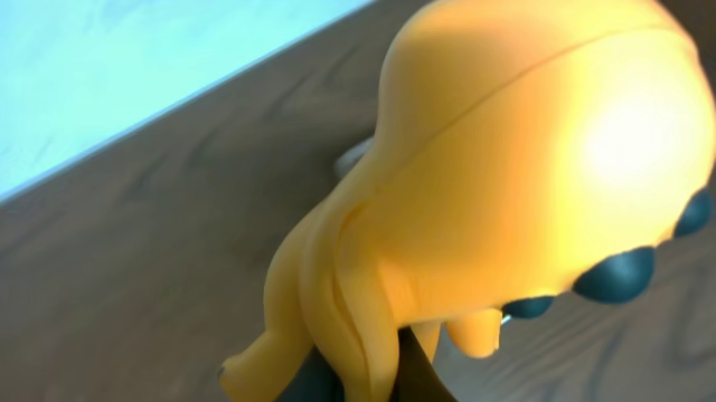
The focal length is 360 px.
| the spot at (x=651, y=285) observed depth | 346 mm |
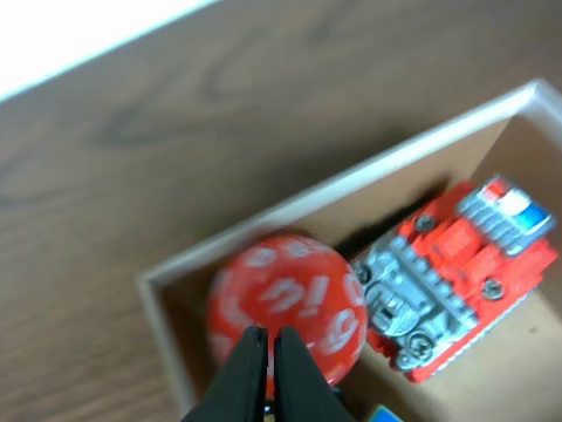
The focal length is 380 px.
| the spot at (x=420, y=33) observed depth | 319 mm |
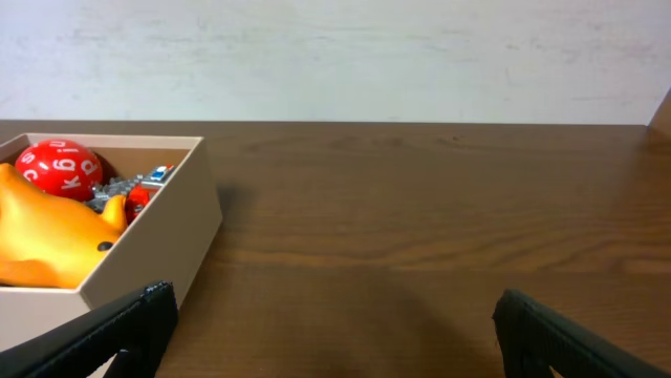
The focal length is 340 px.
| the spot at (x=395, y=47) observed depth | 538 mm |
